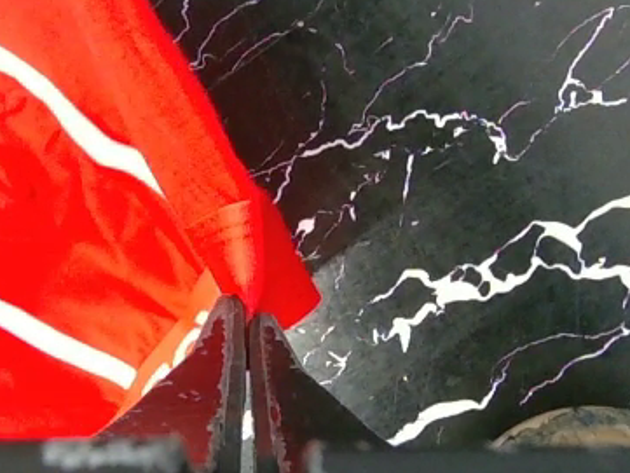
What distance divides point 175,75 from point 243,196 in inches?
1.20

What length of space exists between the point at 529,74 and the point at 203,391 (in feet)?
0.696

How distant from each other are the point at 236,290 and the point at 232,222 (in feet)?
0.047

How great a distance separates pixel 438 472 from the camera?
3.4 centimetres

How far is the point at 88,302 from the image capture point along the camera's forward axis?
27.8 cm

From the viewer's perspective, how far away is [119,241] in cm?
26.9

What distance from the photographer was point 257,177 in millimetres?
277

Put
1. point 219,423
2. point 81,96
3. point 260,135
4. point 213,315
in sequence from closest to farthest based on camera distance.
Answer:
point 219,423
point 213,315
point 81,96
point 260,135

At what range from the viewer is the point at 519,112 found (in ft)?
0.873

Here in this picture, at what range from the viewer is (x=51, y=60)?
0.253 meters

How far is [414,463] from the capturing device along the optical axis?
34 mm

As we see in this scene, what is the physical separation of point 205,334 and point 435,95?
17.5 cm

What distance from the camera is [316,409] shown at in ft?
0.295

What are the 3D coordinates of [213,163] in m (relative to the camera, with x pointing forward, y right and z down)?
(0.146, -0.022, -0.016)

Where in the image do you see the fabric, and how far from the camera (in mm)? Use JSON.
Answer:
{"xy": [6, 229], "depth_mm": 275}

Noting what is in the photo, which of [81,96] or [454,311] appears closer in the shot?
[81,96]

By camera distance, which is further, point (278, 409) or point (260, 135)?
point (260, 135)

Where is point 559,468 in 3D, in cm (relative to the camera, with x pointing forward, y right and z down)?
(3.4, 1.2, 1.1)
